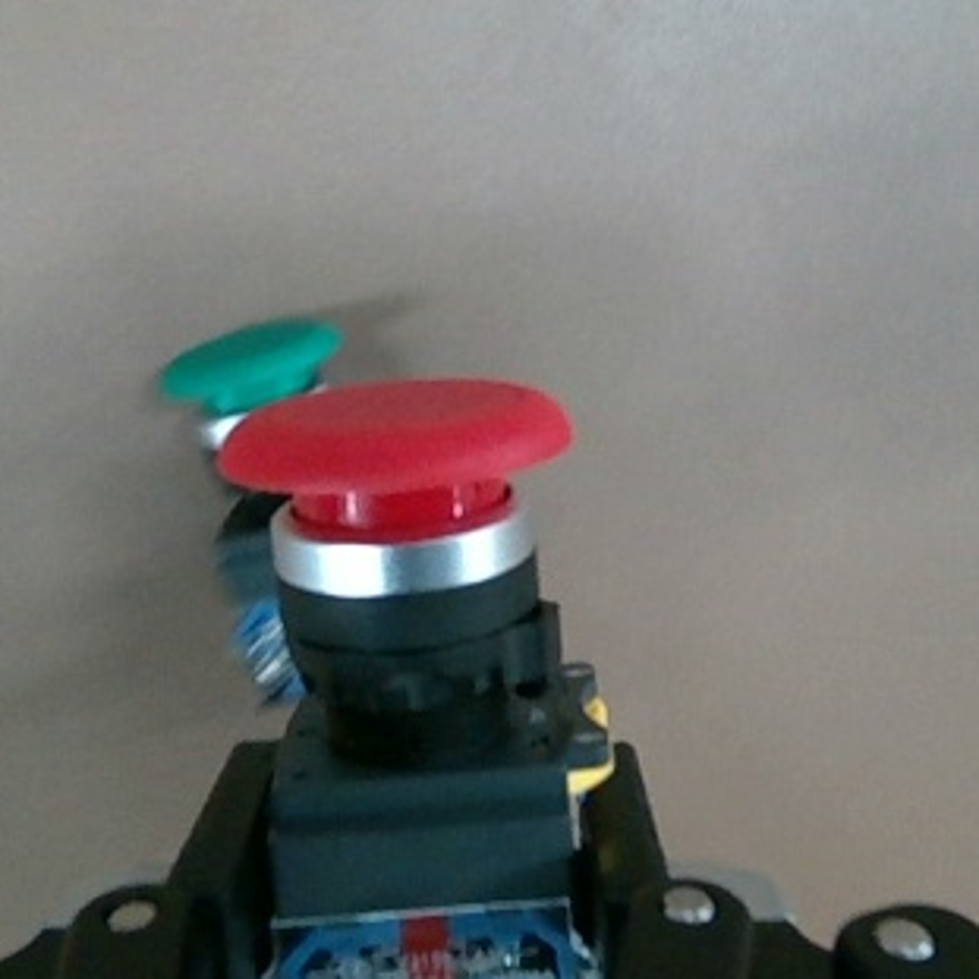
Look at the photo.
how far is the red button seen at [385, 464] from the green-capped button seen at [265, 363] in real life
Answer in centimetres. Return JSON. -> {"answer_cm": 13.1}
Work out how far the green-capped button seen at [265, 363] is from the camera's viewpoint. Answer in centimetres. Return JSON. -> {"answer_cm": 25.0}
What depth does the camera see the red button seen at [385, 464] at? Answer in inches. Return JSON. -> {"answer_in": 4.9}
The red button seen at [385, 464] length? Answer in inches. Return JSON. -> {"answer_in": 1.4}
